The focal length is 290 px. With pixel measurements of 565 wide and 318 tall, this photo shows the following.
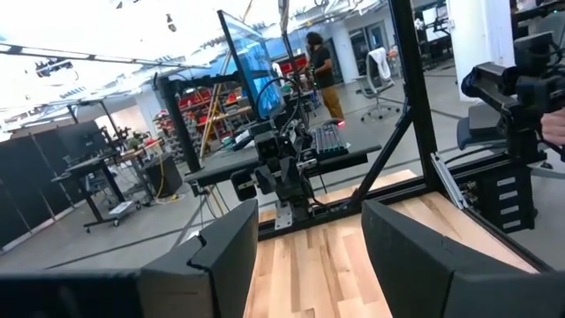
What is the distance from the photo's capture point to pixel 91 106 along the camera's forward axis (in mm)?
4502

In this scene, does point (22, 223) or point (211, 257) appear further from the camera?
point (22, 223)

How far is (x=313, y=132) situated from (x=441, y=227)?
0.857 metres

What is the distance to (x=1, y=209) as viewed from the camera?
4093 mm

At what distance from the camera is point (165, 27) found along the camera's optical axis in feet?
13.240

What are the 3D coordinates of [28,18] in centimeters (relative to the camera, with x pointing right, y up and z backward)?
(-265.4, 148.6, -293.9)

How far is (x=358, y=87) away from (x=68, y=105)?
15.513ft

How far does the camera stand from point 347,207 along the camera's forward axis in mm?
764

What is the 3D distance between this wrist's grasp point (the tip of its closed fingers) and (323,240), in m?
0.619

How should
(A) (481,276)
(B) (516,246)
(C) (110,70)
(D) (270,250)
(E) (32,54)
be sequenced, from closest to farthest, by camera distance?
(A) (481,276), (B) (516,246), (D) (270,250), (E) (32,54), (C) (110,70)

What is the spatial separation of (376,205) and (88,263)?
12.355 feet

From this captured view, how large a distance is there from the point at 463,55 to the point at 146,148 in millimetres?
4553

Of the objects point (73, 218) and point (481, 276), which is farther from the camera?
point (73, 218)

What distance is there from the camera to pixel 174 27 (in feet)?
13.198

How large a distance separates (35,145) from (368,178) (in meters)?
5.662

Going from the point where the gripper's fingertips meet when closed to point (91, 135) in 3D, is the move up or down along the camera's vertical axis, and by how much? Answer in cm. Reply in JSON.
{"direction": "up", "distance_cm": 36.5}

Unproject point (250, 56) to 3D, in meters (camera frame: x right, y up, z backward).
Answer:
(-0.138, 0.417, -1.137)

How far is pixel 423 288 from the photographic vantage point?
6.7cm

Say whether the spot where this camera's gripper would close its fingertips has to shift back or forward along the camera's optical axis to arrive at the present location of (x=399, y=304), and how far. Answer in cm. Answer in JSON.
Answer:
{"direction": "back", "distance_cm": 3.1}

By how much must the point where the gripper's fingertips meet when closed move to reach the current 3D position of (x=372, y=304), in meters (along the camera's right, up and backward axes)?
(0.138, -0.223, -0.373)

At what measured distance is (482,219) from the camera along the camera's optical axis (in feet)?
1.904

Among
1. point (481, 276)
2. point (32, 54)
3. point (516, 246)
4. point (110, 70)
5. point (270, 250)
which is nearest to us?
point (481, 276)

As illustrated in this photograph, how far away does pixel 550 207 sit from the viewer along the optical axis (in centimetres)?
164.2

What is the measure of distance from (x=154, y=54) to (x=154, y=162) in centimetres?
160.1

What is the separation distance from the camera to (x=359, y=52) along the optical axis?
189.51 inches

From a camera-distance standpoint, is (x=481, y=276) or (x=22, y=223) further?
(x=22, y=223)

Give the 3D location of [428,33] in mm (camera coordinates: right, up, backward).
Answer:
(2394, 2141, -4725)
